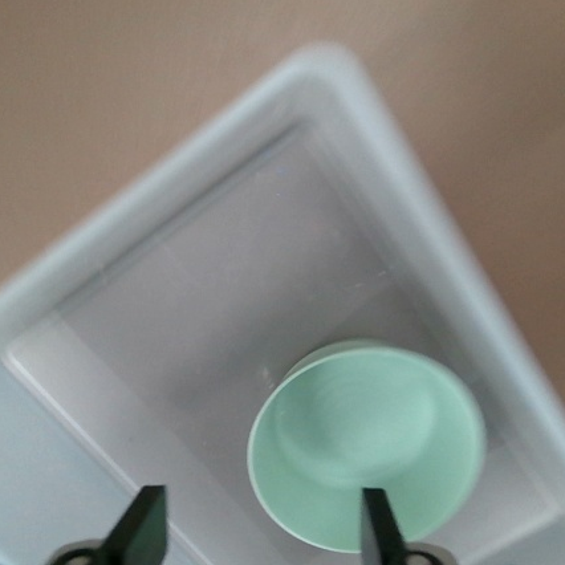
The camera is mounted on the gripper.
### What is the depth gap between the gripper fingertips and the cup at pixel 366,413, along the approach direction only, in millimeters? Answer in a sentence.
Moving straight along its axis, the tool tip reaches the level of the cup at pixel 366,413 after 148 mm.

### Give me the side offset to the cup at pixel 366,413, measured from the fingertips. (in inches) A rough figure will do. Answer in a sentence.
To line the gripper up with the cup at pixel 366,413, it needs to move 2 in right.

